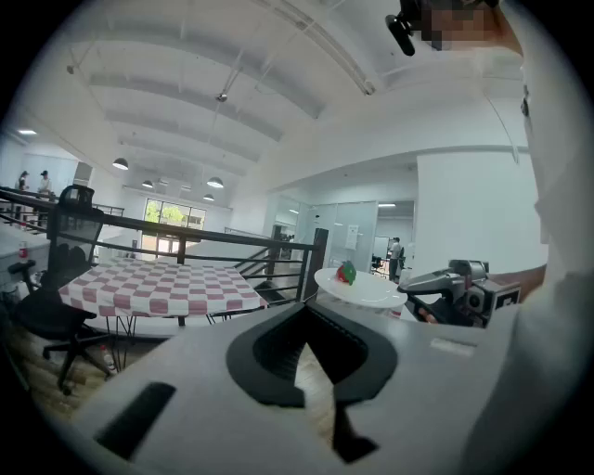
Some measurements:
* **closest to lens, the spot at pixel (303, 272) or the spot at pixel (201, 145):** the spot at pixel (303, 272)
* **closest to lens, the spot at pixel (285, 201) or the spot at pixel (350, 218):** the spot at pixel (350, 218)
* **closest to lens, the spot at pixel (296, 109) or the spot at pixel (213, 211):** the spot at pixel (296, 109)
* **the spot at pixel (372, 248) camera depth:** 3.5 metres
